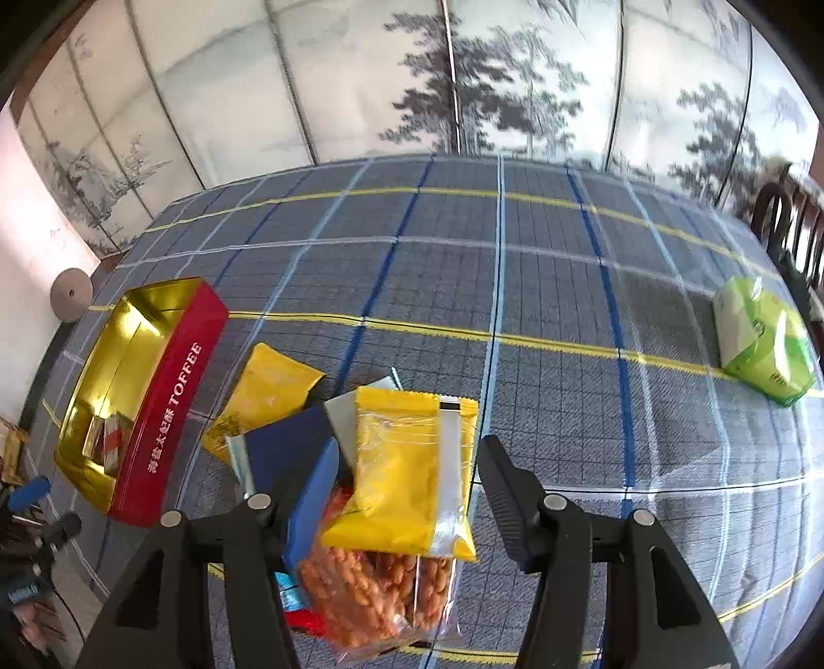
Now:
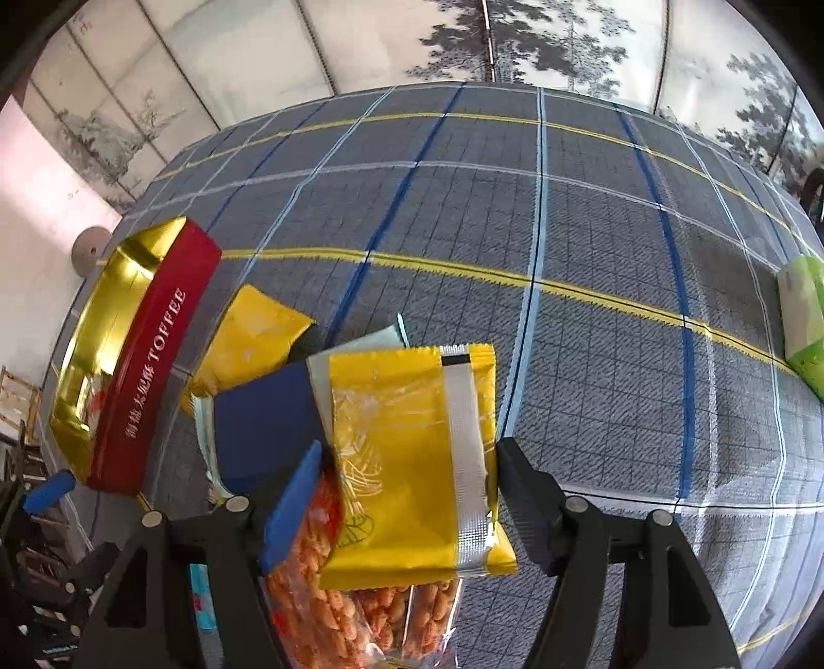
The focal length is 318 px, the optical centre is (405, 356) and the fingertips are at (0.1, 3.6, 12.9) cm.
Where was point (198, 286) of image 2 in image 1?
[210, 341]
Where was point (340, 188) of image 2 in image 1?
[333, 260]
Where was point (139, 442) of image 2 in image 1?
[158, 477]
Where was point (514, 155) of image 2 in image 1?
[478, 227]
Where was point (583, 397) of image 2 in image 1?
[537, 419]
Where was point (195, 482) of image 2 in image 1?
[219, 509]
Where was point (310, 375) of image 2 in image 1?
[328, 415]
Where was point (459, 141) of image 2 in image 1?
[431, 216]
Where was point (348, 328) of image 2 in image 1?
[352, 379]
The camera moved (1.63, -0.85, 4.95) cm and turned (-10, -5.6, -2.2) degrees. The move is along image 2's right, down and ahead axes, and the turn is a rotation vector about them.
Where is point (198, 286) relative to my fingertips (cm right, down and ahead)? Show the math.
In image 1: (210, 341)
Lens distortion: too large to triangulate
Depth ≈ 21.9 cm
Right of the camera ≈ -17.3 cm
Down from the camera ≈ -5.8 cm
From the fingertips = (right, down, depth) − fingertips = (-17.3, -5.8, 21.9) − (0.1, 3.6, 12.9) = (-17.4, -9.4, 9.0) cm
Would closing now pinch that exact spot? no
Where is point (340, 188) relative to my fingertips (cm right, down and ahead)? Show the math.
In image 1: (333, 260)
Lens distortion: too large to triangulate
Depth ≈ 23.7 cm
Right of the camera ≈ -5.5 cm
Down from the camera ≈ -14.2 cm
From the fingertips = (right, down, depth) − fingertips = (-5.5, -14.2, 23.7) − (0.1, 3.6, 12.9) = (-5.6, -17.8, 10.8) cm
Would closing now pinch that exact spot? no
